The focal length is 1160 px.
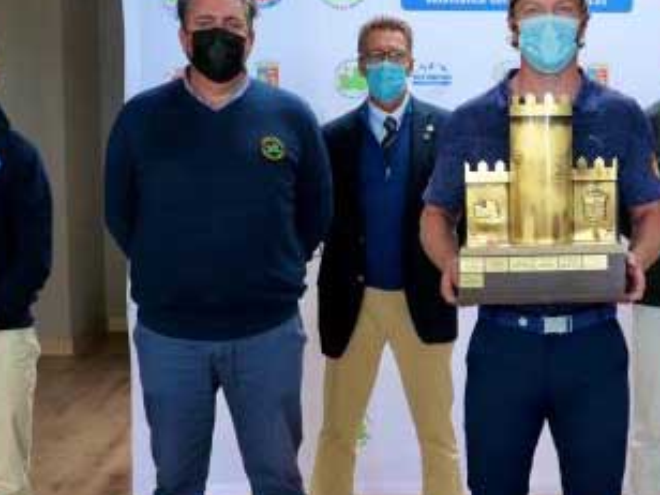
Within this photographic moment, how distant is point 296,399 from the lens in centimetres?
291

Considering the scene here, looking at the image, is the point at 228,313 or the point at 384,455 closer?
the point at 228,313

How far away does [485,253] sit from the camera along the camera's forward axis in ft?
7.00

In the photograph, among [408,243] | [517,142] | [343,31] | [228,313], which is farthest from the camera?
[343,31]

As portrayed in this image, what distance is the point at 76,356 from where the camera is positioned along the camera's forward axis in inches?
295

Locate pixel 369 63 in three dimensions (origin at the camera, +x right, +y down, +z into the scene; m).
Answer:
(0.12, -0.54, 3.39)

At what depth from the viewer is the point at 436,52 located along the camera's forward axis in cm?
410

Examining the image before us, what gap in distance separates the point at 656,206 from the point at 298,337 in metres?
0.98

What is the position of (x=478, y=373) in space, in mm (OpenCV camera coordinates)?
(299, 254, 2309)

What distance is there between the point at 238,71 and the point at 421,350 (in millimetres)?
1107

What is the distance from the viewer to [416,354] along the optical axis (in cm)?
347

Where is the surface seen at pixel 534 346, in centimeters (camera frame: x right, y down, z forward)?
(40, 19, 224)

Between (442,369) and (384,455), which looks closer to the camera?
(442,369)

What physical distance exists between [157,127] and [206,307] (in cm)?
44

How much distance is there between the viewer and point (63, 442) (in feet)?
17.5

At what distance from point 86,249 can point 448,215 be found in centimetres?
583

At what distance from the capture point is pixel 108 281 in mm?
8453

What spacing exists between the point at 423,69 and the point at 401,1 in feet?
0.83

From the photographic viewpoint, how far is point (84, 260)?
7866mm

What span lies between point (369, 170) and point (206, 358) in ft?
2.94

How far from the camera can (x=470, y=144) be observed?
232cm

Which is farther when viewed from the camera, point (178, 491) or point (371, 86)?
point (371, 86)

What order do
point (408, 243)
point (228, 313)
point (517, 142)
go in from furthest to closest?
point (408, 243)
point (228, 313)
point (517, 142)
